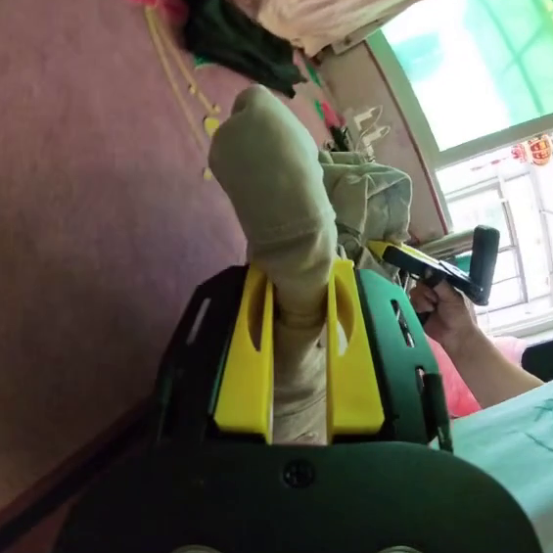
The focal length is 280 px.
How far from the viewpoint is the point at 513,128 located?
2.716ft

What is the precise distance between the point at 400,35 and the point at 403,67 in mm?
200

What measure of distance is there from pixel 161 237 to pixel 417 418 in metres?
0.293

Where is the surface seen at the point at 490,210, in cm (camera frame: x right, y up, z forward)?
(309.1, 92.7, 316.4)

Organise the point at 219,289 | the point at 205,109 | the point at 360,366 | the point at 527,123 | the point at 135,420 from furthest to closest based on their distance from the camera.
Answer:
the point at 527,123
the point at 205,109
the point at 135,420
the point at 219,289
the point at 360,366

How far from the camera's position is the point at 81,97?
0.233 meters

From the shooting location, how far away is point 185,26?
396 millimetres

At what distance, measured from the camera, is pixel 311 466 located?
5.0 cm

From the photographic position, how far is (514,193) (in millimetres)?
2889

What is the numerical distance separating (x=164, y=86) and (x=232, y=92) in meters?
0.172

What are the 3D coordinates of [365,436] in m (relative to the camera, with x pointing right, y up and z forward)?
(0.022, -0.042, 0.062)

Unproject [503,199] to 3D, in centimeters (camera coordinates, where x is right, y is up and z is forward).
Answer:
(323.4, 108.2, 300.4)

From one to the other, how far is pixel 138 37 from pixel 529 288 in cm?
498.1

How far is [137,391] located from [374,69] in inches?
52.83

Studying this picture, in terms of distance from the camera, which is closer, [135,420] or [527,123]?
[135,420]

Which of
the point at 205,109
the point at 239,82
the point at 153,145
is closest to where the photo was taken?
the point at 153,145

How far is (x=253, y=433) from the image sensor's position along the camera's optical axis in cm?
6.4

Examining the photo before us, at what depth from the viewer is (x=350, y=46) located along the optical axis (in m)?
0.904

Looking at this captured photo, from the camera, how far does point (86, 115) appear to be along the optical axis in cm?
23.7

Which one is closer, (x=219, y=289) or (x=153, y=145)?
(x=219, y=289)

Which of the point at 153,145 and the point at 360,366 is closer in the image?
the point at 360,366

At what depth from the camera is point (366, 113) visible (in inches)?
32.82

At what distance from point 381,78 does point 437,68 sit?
37.6 centimetres
